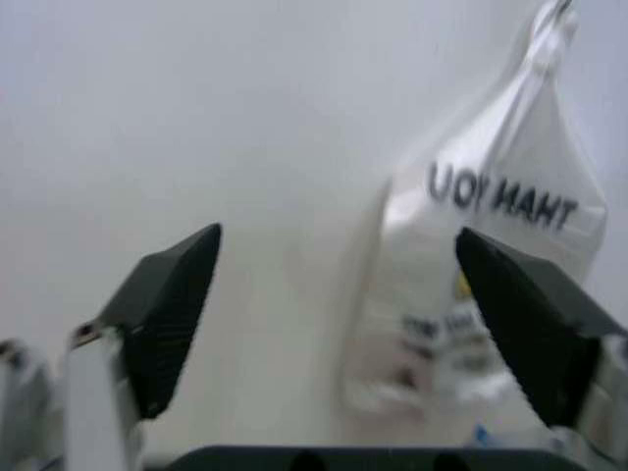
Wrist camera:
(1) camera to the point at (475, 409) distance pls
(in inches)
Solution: 22.8 in
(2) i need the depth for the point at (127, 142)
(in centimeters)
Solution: 33.1 cm
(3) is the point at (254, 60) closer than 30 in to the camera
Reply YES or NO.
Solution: YES
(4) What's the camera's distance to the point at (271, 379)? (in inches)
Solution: 18.6 in
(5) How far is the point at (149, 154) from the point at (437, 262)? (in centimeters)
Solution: 34.2 cm
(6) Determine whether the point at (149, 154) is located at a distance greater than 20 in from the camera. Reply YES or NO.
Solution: NO
